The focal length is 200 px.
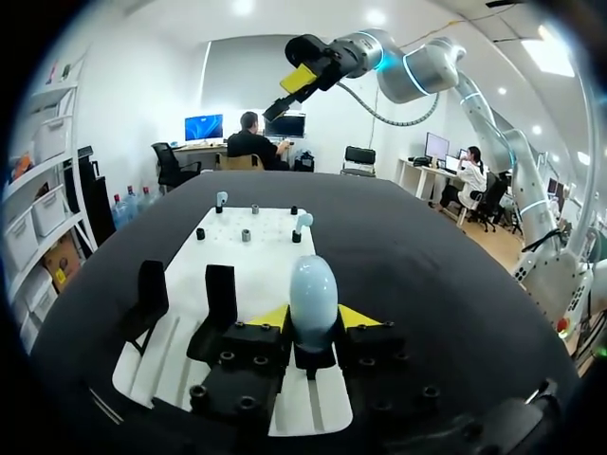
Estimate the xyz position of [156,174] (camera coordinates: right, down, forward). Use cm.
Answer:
(-200.6, -72.3, 189.5)

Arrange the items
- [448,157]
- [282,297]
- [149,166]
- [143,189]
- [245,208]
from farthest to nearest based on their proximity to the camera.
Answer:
[448,157], [149,166], [143,189], [245,208], [282,297]

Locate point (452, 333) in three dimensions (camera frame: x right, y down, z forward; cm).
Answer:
(12.7, 9.2, 13.1)

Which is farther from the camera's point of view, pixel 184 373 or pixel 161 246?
pixel 161 246

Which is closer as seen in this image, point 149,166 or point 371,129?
point 149,166

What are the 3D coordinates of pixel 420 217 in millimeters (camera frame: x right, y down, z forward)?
(228, -29, 379)

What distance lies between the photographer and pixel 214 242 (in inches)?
8.73

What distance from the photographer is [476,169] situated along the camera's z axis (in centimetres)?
164.1

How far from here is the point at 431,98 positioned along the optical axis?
2132 millimetres

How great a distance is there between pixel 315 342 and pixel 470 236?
2891 millimetres

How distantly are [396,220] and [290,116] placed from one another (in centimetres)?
238.8

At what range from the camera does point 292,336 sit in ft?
0.313

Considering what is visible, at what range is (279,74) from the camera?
208.4 cm

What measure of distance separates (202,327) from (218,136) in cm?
279.2

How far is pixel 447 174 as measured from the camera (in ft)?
6.603

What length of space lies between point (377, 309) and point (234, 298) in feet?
0.393

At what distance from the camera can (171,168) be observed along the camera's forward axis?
1.654 metres

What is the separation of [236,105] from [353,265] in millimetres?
2916

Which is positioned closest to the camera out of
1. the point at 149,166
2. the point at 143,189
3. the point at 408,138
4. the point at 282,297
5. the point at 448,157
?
the point at 282,297

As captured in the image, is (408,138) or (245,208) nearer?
(245,208)

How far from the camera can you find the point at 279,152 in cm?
200.4

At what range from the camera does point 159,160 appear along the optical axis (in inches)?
63.37

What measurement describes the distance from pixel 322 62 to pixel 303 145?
8.437 ft
